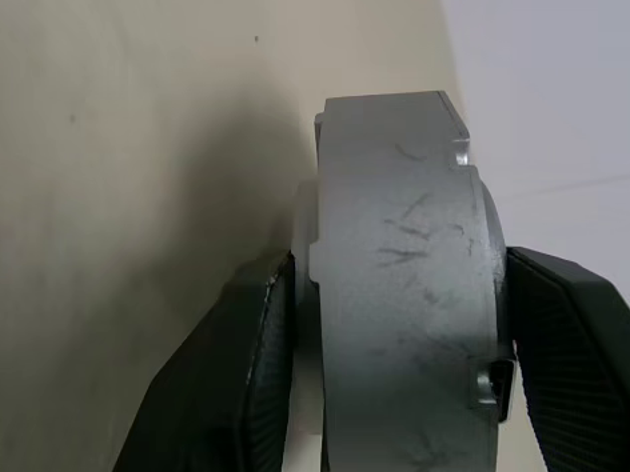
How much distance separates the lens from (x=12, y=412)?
7.6 centimetres

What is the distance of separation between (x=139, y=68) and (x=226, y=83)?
0.096 feet

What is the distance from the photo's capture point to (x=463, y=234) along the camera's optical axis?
3.22 inches

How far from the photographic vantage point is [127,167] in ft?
0.33

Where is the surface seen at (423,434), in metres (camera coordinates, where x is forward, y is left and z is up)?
(0.080, -0.017, -0.030)

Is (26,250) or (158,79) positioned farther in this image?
(158,79)

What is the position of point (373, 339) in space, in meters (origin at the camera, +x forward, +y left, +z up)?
(0.078, -0.009, -0.015)

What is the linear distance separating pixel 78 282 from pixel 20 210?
0.046 ft

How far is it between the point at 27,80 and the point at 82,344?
1.70 inches

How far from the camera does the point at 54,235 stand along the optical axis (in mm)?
85

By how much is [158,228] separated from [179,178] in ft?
0.04

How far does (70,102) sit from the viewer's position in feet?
0.30

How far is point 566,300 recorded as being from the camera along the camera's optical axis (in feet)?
0.23

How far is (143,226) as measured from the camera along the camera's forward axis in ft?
0.33

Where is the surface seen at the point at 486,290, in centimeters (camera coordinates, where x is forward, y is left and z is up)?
(7.9, -2.6, -0.8)

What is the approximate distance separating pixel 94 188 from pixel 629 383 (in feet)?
0.28

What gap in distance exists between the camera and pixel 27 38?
0.09m

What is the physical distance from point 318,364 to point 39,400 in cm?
4.2

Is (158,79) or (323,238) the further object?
(158,79)

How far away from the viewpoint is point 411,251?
0.266 ft
